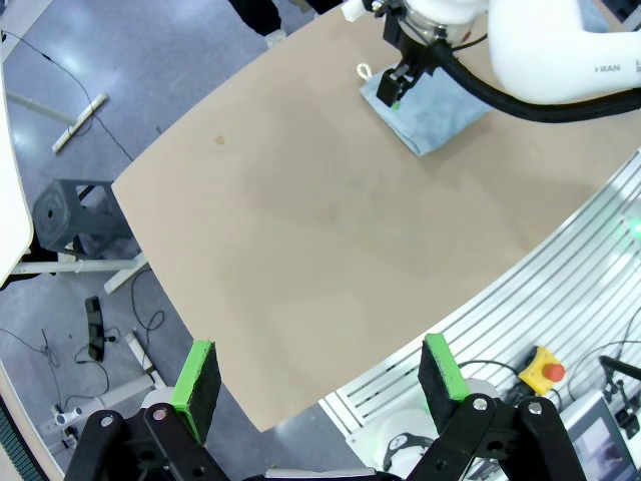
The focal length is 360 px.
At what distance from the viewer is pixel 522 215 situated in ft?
1.84

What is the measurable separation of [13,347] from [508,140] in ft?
9.72

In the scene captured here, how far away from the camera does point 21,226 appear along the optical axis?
0.75 m

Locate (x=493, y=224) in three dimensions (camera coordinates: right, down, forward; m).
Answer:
(0.296, -0.038, 0.570)

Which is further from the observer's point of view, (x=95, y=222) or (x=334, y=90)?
(x=95, y=222)

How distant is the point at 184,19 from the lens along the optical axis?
66.31 inches

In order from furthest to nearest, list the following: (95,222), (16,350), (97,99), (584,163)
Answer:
(16,350) > (97,99) > (95,222) > (584,163)

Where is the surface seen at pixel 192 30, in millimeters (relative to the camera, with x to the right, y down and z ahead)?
(-696, -1192, 1669)

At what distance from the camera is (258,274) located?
632 mm

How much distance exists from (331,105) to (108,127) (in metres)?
1.70

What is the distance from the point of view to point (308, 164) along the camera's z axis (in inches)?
24.58

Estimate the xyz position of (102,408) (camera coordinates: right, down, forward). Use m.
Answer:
(-0.861, 0.639, 1.165)

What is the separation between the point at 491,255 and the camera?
22.39 inches

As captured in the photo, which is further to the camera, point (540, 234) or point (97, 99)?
point (97, 99)

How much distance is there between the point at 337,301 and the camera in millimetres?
608

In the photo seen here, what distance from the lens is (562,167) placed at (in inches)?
21.63

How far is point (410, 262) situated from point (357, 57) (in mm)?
389

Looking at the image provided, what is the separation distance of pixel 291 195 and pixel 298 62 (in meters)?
0.26

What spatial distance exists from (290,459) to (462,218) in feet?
4.85

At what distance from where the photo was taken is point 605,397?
628 mm

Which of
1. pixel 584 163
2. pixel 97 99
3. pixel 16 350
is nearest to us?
pixel 584 163

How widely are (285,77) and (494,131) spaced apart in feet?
1.30
